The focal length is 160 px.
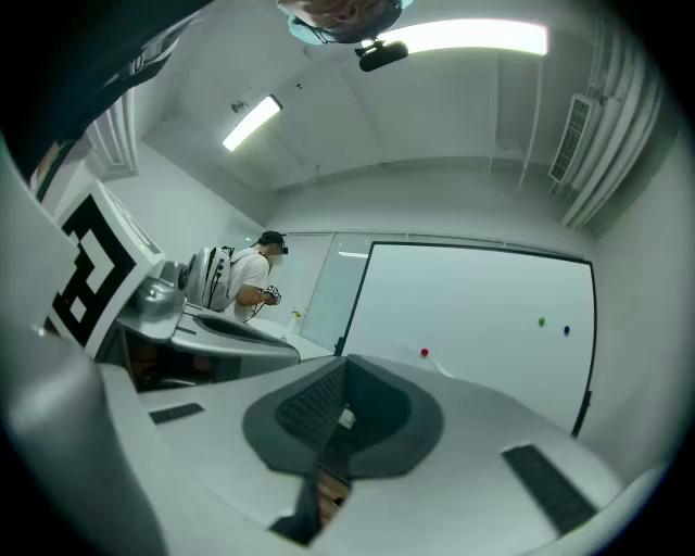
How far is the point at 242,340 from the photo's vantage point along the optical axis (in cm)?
10.9

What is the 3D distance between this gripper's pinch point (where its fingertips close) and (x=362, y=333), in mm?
707

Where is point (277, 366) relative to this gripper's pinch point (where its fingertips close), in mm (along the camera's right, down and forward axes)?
(-48, 17, 7)

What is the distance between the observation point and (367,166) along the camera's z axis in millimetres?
2250

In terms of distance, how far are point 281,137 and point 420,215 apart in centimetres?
233.1

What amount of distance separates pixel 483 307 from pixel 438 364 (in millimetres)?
294

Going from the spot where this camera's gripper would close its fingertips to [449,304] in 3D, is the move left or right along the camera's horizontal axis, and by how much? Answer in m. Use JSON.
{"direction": "right", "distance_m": 0.435}

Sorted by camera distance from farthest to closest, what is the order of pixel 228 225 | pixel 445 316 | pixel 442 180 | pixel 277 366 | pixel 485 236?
1. pixel 228 225
2. pixel 442 180
3. pixel 485 236
4. pixel 445 316
5. pixel 277 366

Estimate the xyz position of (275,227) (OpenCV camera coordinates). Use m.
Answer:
(-1.521, -1.040, 3.191)

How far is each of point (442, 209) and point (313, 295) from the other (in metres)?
1.96

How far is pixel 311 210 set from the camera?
2.80 metres

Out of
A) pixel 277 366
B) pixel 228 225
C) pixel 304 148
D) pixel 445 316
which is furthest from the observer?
pixel 228 225

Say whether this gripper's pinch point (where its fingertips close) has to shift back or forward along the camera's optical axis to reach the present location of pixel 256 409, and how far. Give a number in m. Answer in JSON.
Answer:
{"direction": "back", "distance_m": 0.064}

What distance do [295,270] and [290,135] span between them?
81.40 inches

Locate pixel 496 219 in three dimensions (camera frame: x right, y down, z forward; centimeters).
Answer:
(162.2, -62.6, 137.3)

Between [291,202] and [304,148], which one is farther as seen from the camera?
[291,202]

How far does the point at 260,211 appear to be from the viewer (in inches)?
126.11

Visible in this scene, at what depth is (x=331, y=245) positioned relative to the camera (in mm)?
2308

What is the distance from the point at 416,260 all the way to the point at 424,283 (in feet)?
0.42

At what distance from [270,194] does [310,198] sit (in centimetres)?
113.7

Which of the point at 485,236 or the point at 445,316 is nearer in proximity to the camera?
the point at 445,316

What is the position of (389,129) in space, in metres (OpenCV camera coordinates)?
(0.484, -1.733, 1.513)

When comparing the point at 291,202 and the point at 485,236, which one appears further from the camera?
the point at 291,202

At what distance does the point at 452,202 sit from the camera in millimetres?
1667

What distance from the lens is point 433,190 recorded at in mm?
1826

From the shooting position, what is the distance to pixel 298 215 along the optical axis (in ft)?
9.61

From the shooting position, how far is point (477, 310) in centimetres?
56.0
